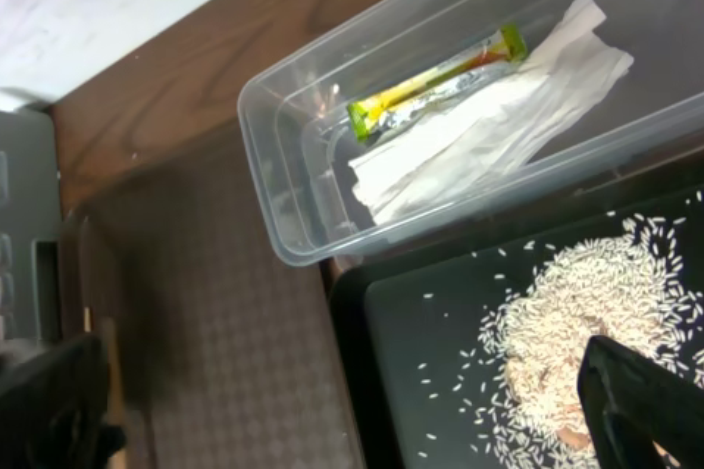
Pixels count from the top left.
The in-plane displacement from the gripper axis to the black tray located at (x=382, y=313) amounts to 3.2 cm to the right and 15.6 cm down.
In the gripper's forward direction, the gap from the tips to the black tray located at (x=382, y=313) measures 22.2 cm.
